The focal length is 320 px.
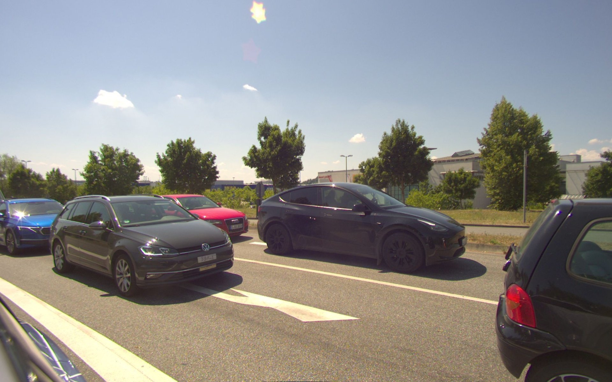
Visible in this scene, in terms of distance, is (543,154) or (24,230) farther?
(543,154)

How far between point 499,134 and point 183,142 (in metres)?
31.8

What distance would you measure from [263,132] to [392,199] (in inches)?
913

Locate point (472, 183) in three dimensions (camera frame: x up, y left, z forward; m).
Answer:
(0.81, -21.08, 39.07)

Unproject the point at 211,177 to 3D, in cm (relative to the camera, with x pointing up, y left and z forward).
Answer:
(141, 1092, 3851)

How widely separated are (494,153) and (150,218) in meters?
25.4

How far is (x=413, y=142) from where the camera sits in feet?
94.5

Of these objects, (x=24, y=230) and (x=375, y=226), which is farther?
(x=24, y=230)

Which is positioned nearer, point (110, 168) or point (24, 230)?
point (24, 230)

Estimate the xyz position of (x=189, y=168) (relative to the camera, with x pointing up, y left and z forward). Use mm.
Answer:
(2442, 13001, 37017)

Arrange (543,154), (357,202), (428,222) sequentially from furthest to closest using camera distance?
(543,154)
(357,202)
(428,222)

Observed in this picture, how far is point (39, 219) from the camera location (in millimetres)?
8626

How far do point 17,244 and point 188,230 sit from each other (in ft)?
20.7

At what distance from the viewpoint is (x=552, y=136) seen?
2237cm

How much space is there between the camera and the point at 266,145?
28.0m

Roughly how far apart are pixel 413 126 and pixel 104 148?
3838 cm

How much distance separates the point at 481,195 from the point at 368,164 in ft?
177

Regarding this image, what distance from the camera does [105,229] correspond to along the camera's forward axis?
16.5 ft

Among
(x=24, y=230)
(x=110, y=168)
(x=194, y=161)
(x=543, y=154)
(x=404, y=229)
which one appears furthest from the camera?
(x=110, y=168)

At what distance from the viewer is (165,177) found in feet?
123

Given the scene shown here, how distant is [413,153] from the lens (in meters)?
29.1

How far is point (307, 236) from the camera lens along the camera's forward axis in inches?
262

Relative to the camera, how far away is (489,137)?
24859mm
